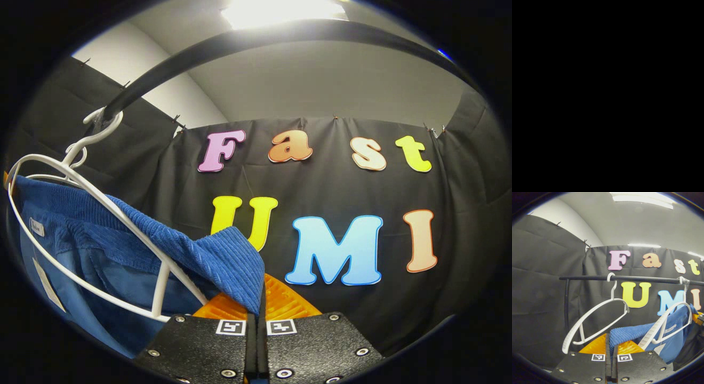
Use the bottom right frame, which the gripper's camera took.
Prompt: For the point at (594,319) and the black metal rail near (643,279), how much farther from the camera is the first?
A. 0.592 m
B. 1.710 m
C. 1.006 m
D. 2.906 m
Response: A.

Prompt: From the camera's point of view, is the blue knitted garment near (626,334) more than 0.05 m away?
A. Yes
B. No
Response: A.

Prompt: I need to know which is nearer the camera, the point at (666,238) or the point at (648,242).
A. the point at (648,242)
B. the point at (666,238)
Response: B.

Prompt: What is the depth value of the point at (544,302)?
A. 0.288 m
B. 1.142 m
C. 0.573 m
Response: C.

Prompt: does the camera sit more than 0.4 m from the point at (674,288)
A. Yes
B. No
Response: A.

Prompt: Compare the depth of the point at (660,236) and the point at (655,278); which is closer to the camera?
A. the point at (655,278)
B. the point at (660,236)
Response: A.

